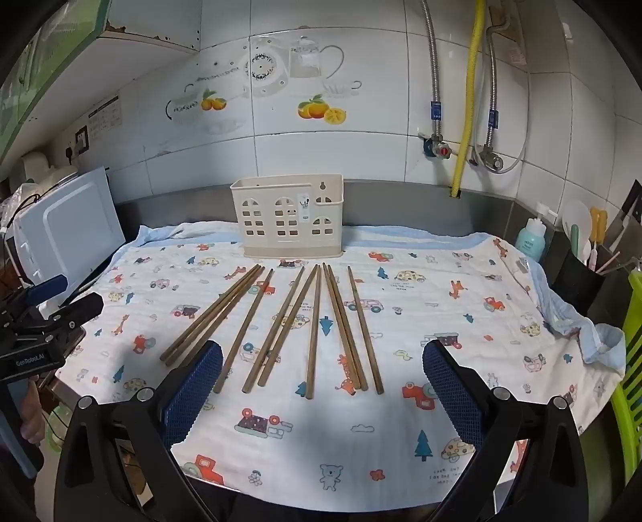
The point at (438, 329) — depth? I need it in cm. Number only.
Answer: 30.5
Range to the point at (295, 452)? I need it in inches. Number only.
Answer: 7.3
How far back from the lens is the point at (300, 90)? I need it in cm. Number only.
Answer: 40.8
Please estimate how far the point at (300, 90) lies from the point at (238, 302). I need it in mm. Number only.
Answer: 433
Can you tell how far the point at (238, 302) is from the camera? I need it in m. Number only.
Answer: 0.365
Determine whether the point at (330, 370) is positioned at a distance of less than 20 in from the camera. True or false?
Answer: True.
